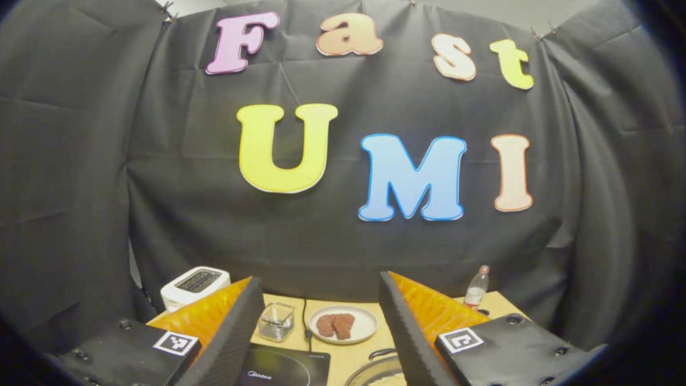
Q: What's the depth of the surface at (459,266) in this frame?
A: 0.843 meters
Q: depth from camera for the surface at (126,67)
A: 0.577 meters
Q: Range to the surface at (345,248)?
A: 0.834 meters
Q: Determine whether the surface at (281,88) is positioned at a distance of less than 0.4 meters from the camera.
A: no
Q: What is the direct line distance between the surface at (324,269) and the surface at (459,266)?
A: 0.510 meters
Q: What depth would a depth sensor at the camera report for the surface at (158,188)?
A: 0.770 meters
